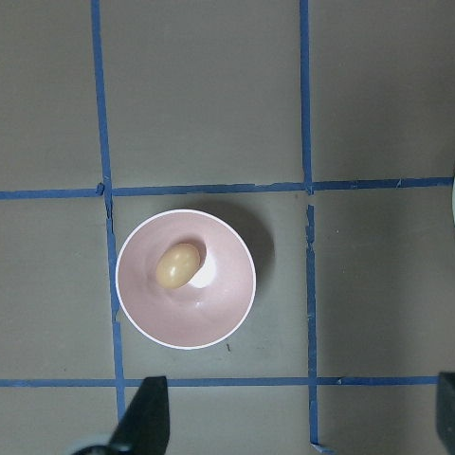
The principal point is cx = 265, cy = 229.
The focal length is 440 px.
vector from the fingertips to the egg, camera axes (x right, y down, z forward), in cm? (-10.8, -1.9, 33.2)
